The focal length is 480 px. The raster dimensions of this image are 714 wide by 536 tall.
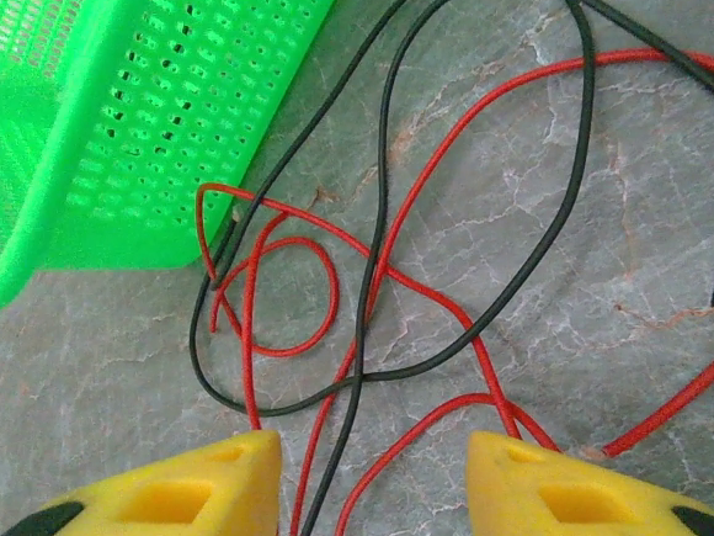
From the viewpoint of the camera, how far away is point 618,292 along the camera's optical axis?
136mm

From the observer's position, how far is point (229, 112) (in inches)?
8.62

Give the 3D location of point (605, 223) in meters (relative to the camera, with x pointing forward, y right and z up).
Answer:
(0.142, 0.075, 0.013)

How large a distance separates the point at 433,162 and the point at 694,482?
0.127 m

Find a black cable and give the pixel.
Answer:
(347, 426)

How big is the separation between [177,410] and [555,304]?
0.203 metres

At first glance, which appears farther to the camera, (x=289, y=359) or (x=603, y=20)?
(x=289, y=359)

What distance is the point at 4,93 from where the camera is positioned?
1.362ft

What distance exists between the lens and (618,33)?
15.0cm

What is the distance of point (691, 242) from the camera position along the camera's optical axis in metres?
0.127

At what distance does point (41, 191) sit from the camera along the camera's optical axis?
0.540 ft

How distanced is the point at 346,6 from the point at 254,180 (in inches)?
3.80

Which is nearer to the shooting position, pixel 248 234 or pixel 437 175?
pixel 437 175

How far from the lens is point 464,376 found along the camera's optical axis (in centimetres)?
16.1

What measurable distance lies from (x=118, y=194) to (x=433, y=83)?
135 mm

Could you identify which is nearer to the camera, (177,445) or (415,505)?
(415,505)

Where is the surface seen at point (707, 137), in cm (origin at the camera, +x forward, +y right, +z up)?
(12.9, 9.7, 3.6)

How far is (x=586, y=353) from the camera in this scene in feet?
0.455
